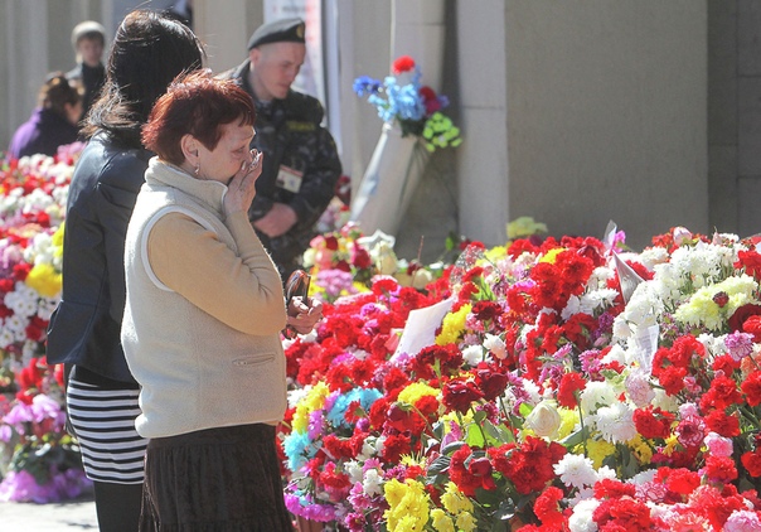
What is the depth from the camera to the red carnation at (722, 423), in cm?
556.2
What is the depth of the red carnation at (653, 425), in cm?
574.6
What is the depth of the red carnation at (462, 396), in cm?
613.7
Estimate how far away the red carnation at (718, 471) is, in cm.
538.7
